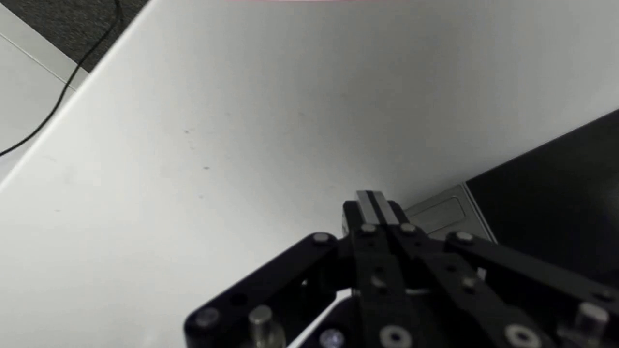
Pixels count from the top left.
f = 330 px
Operator: Tell me how far into the scene the spot at x=285, y=237 sits, measured from the camera.
Robot: 14.7 in.
Operator: I need to know: is the spot at x=331, y=65 over 16 in from the camera?
Robot: No.
Operator: Of the spot at x=111, y=262 and the spot at x=520, y=85, which one is farther from the camera?
Robot: The spot at x=111, y=262.
Operator: Looking at this photo, what's the depth of the spot at x=592, y=70?
Robot: 9.5 in.
Operator: What's the z-distance of the spot at x=79, y=105 from the camera?
Robot: 10.8 in.
Operator: In this picture, how far from the camera is the spot at x=287, y=76?
Robot: 9.9 in.
Operator: Between the spot at x=111, y=262 and the spot at x=285, y=237, what's the distance?
Robot: 9.0 in.
